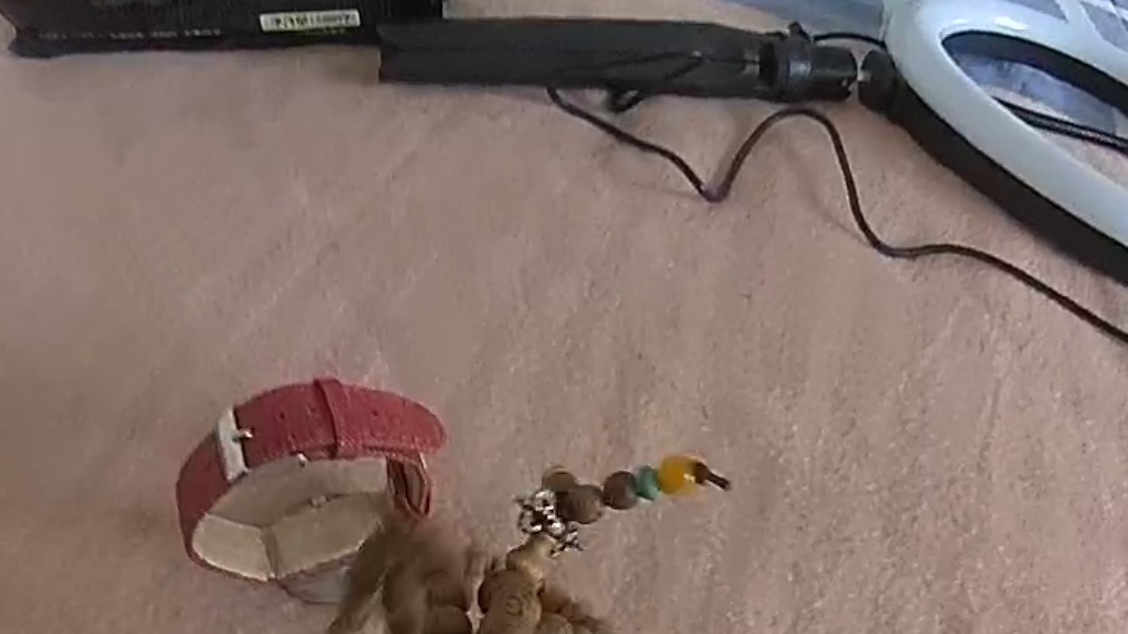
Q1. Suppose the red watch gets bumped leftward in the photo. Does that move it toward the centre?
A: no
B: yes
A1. A

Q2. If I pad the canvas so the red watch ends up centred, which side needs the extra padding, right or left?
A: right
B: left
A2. B

